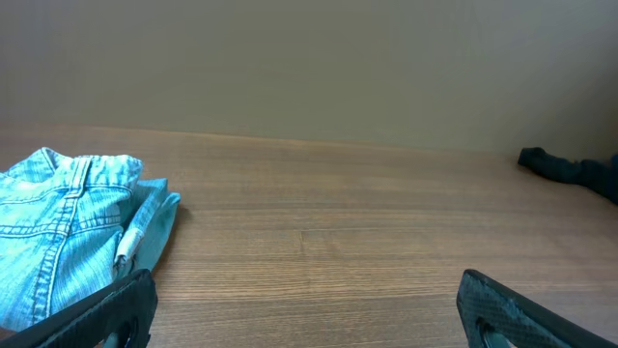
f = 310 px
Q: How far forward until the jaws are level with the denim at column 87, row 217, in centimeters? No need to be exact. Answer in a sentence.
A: In the pointing direction, the distance still to close between the jaws and the denim at column 87, row 217 is 14cm.
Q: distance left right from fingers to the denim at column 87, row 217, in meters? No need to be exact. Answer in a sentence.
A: The lateral shift required before the jaws line up with the denim at column 87, row 217 is 0.18m left.
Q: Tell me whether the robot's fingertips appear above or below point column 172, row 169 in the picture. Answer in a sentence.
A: The robot's fingertips appear below point column 172, row 169 in the picture.
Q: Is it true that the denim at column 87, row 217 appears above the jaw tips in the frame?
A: Yes.
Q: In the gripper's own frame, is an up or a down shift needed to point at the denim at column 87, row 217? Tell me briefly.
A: You'd move down.
